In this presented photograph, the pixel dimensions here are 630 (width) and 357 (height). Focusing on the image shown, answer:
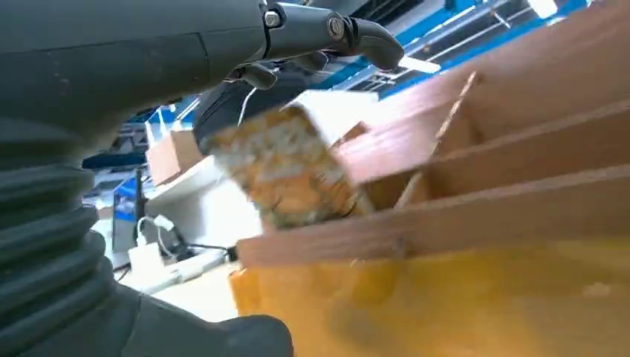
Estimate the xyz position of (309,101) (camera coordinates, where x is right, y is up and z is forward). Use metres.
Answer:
(-0.022, 0.135, 0.524)

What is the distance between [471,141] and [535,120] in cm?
3.1

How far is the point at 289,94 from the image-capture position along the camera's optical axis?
0.676 m

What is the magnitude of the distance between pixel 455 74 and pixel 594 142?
13.9 cm

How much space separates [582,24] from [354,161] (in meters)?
0.145

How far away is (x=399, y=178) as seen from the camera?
12.9 centimetres

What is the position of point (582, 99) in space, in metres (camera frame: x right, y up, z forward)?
(0.119, 0.039, 0.146)

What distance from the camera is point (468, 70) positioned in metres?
0.209

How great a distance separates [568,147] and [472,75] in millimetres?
122

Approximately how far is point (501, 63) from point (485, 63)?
10 millimetres

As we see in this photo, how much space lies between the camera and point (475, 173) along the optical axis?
0.115m

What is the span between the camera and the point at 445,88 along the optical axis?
0.221 metres

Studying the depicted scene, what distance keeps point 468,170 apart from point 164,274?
55.9 centimetres

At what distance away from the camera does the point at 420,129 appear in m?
0.191

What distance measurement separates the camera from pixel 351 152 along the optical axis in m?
0.224

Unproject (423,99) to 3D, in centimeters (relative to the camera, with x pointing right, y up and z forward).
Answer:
(7.3, 6.2, 23.2)

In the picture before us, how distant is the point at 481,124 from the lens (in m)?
0.175

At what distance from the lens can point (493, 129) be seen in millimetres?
172
